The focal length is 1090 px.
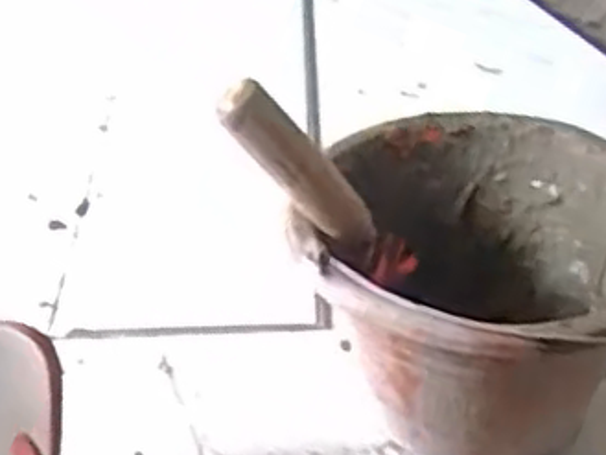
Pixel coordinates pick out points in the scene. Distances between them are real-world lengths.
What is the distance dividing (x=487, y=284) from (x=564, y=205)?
0.088m

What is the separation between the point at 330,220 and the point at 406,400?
129 millimetres

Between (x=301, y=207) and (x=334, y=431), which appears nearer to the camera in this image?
(x=301, y=207)

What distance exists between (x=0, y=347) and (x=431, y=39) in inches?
34.48

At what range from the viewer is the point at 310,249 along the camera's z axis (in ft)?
2.205

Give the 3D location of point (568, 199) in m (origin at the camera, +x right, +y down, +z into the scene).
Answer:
(0.197, -0.021, 0.805)

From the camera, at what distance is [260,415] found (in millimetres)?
795

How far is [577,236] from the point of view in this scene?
80.4cm

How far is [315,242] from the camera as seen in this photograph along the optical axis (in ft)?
2.184

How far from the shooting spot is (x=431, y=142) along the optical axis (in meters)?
0.840

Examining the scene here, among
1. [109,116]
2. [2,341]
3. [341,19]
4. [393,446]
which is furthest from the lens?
[341,19]

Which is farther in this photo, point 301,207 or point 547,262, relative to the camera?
point 547,262

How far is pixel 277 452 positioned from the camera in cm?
76.8

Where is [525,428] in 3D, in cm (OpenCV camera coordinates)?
(15.0, 13.5, 72.7)

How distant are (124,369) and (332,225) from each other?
240 mm

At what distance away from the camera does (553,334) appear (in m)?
0.602

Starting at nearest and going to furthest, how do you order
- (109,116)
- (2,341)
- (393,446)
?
(2,341) < (393,446) < (109,116)

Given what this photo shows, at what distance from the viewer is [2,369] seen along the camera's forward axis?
670 millimetres

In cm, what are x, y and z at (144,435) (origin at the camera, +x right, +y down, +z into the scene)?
(-11.3, 14.9, 78.1)

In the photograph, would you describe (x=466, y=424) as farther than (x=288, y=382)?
No

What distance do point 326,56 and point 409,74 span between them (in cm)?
20.4

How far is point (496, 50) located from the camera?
135.0cm

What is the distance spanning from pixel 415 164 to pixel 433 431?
222 mm
